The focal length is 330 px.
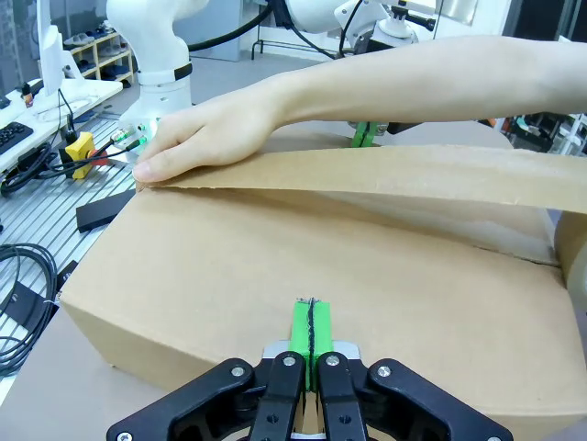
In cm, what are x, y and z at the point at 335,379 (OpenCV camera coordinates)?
(1.1, 4.5, 9.2)

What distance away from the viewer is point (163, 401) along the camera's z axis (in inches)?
3.15

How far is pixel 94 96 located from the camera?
2.580 ft

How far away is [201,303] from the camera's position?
0.169 m

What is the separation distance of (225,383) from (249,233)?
0.121 meters

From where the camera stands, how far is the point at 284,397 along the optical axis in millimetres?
83

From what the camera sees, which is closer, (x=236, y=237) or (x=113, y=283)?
(x=113, y=283)

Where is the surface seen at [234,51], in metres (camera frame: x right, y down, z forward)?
(-0.726, -1.989, 3.364)

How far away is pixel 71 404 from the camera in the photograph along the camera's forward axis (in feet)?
0.653

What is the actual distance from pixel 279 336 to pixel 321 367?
2.57 inches

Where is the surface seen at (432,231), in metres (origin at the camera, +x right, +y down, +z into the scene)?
(0.097, 0.003, 0.228)

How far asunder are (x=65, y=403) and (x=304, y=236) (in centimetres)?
24.0

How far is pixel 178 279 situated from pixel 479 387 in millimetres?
176

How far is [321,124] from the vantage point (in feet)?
1.861

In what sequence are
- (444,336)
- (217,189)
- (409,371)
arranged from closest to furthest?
1. (409,371)
2. (444,336)
3. (217,189)

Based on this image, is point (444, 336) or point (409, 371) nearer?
point (409, 371)

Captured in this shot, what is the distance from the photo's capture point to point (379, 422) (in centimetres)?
9.6

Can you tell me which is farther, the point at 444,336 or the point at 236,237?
the point at 236,237

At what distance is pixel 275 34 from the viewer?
3.488 meters

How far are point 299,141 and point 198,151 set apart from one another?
0.141 metres

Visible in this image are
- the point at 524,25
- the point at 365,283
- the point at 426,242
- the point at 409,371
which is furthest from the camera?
the point at 524,25

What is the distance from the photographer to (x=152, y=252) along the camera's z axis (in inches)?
7.48

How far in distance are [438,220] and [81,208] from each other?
23.88 inches
